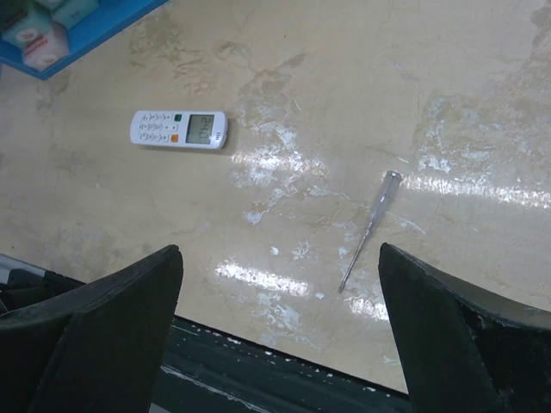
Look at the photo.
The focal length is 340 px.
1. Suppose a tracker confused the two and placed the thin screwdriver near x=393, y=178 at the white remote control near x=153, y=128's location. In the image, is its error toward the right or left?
Left
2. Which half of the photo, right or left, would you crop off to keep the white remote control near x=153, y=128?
Right
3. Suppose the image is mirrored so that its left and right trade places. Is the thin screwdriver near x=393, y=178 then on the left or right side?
Left
